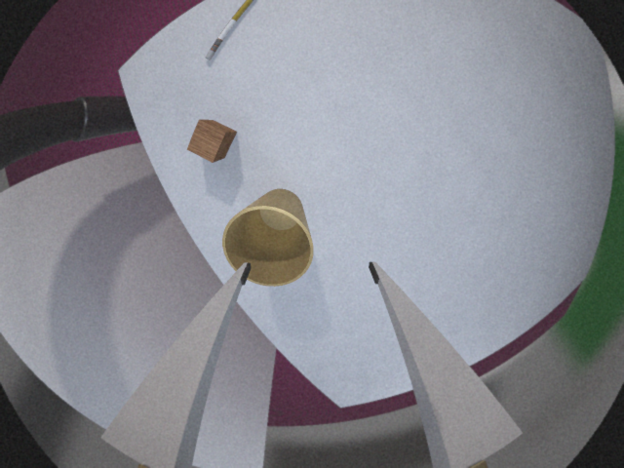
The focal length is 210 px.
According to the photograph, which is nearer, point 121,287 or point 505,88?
point 505,88

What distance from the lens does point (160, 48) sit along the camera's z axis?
0.564 feet

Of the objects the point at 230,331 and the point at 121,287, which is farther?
the point at 230,331

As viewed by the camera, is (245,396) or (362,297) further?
(245,396)

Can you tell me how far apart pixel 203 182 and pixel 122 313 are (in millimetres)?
450

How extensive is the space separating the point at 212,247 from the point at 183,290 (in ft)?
1.52

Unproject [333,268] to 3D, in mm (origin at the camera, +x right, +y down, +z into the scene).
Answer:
(35, 56, 340)

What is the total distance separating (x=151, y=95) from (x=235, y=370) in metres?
0.92

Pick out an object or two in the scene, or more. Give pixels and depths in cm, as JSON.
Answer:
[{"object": "block", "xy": [211, 139], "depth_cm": 21.2}, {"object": "pen", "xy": [227, 28], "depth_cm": 16.9}, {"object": "cup", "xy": [270, 239], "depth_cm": 28.2}]

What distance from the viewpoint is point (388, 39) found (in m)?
0.18

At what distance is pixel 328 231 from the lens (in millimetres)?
310

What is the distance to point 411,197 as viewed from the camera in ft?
0.94

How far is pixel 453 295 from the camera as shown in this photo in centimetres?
38.1

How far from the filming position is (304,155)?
0.26 meters

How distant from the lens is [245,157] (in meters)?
0.26

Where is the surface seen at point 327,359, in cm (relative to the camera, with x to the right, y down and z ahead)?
(3.8, 31.2, 47.2)

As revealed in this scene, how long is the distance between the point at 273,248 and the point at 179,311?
556 millimetres

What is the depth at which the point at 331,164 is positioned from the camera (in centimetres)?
26.6
